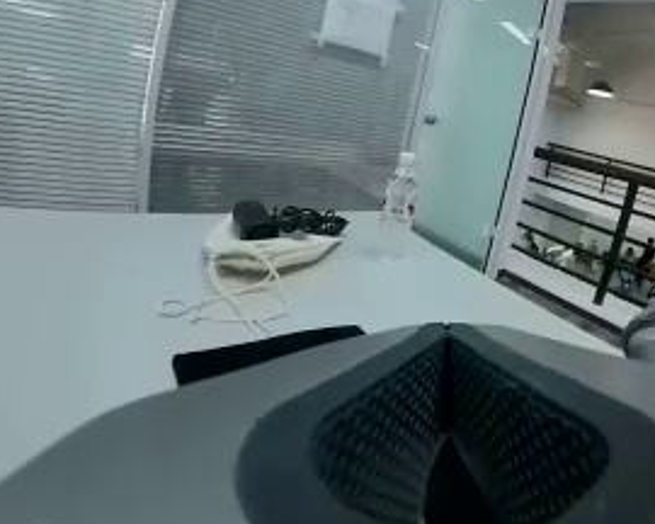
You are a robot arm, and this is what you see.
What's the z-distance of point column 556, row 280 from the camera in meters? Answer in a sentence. Along the camera's viewing axis, point column 556, row 280 is 2.24m out.
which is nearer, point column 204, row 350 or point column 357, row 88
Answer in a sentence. For point column 204, row 350 versus point column 357, row 88, closer to the camera is point column 204, row 350.
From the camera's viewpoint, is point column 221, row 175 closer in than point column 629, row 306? Yep.
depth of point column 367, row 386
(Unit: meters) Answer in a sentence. Relative to the camera, point column 367, row 386 sits at a depth of 0.09m.
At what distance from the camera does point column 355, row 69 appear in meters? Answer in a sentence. Point column 355, row 69 sits 1.33m from the camera.
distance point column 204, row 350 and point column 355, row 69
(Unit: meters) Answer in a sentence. Point column 204, row 350 and point column 355, row 69 are 1.24m apart.
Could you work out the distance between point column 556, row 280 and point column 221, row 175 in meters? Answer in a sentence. The distance separating point column 556, row 280 and point column 221, row 175 is roughly 2.18m.
